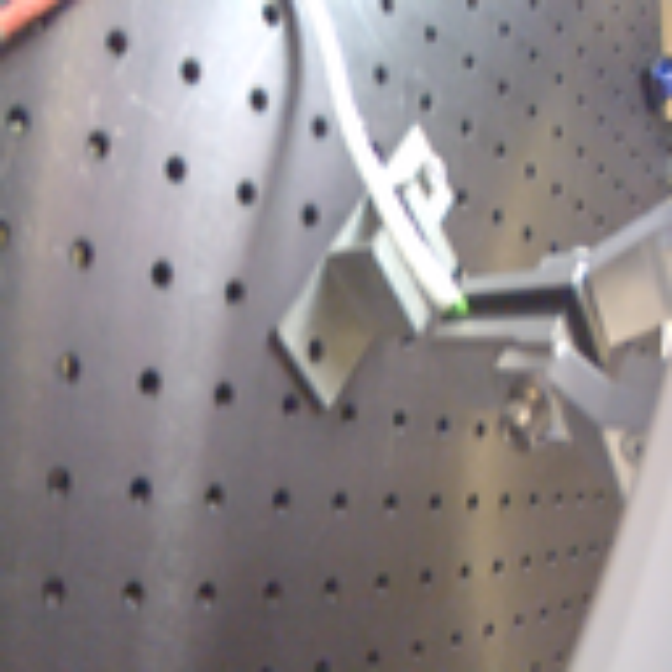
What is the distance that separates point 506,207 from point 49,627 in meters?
0.23

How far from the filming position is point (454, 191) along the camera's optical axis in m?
0.23

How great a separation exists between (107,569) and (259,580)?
0.05 m

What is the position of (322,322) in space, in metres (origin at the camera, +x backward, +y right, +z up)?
(-0.191, -0.006, 0.004)

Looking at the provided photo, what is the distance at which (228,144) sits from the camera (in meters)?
0.17

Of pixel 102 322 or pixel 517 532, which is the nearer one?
pixel 102 322

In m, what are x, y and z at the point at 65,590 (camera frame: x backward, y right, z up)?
(-0.145, -0.082, -0.056)

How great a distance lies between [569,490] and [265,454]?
0.647 ft

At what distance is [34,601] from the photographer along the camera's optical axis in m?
0.14

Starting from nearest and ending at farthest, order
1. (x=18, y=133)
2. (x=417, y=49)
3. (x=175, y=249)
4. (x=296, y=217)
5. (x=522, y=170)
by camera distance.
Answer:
(x=18, y=133) → (x=175, y=249) → (x=296, y=217) → (x=417, y=49) → (x=522, y=170)

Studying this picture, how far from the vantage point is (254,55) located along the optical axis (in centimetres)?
17.6

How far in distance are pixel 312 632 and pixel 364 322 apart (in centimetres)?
8.9

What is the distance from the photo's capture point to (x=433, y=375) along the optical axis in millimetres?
228

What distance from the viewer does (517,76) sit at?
0.26 m

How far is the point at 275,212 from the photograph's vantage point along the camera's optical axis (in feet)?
0.60

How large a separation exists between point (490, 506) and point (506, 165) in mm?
124

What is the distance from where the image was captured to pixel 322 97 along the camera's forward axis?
192 mm

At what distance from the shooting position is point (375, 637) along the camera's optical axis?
21.4 centimetres

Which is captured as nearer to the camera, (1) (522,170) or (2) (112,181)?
(2) (112,181)

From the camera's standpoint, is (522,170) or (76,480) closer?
(76,480)

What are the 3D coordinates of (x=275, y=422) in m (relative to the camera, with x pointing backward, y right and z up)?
(-0.185, -0.022, -0.021)

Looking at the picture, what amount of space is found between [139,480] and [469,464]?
14.3cm

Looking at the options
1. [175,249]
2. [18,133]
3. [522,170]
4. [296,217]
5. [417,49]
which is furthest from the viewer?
[522,170]
